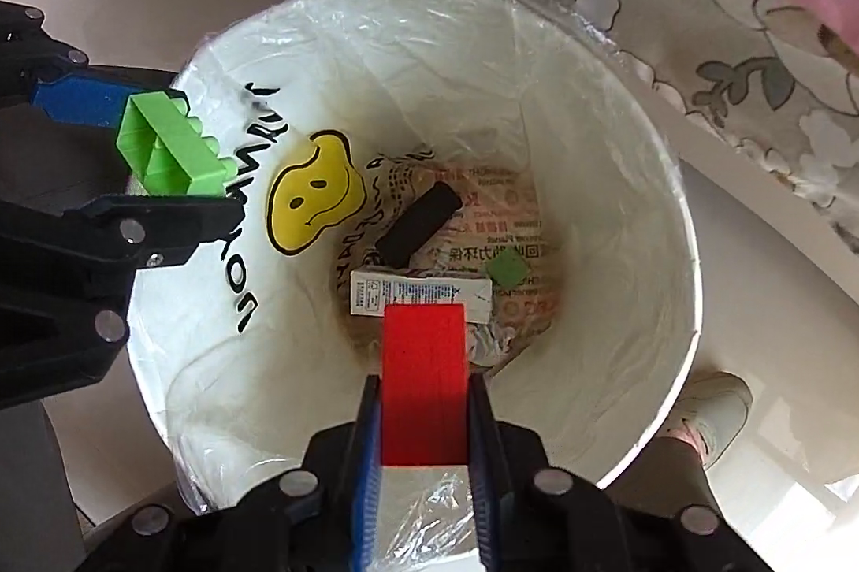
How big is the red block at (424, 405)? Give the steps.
Physical size ≈ 3.9 cm
Opposite edges: (424, 305), (424, 466)
Apparent size = 466 - 305 = 161 px
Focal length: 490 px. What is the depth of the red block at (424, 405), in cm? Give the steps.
Distance = focal length · physical size / apparent size = 490 · 3.9 / 161 = 11.9 cm
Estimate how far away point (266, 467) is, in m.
0.190
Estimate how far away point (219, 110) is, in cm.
22.0
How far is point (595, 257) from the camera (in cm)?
28.4
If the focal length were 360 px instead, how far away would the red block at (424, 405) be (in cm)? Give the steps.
Distance = focal length · physical size / apparent size = 360 · 3.9 / 161 = 8.7 cm
